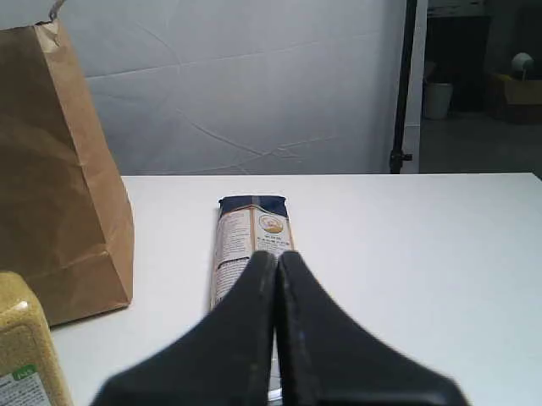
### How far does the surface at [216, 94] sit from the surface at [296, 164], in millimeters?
~262 millimeters

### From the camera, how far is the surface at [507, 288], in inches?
It's about 18.2 inches away.

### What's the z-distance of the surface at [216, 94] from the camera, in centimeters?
I'd say 98.4 centimeters.

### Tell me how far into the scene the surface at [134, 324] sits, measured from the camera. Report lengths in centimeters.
It's roughly 42.6 centimeters from the lens.

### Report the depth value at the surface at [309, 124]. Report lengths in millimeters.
Somewhere near 1010 millimeters.

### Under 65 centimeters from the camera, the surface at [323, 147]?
no

